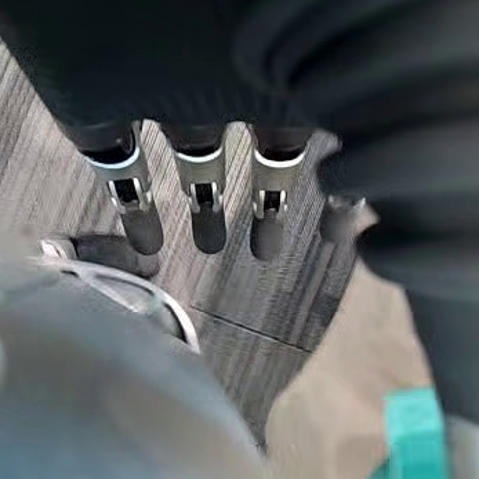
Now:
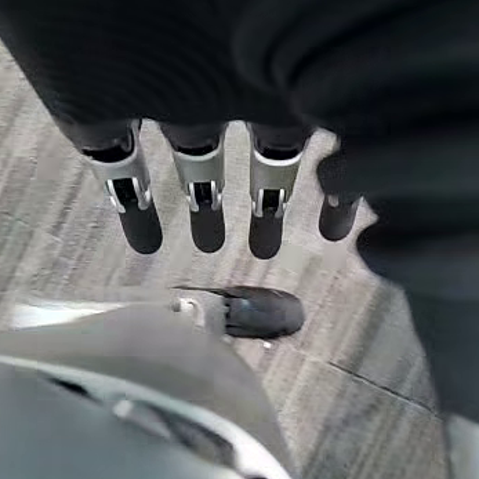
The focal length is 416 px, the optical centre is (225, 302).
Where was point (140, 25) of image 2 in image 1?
on the gripper
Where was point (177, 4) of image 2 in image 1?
on the gripper
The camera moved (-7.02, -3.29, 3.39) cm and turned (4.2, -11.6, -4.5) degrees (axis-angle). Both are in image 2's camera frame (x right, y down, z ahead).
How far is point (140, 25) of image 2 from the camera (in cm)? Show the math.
Same point in image 1: it moves with the camera, so can't triangulate
Depth by eye ≈ 6.6 cm
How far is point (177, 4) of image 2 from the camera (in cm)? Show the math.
Same point in image 1: it moves with the camera, so can't triangulate
Depth by eye ≈ 6.1 cm
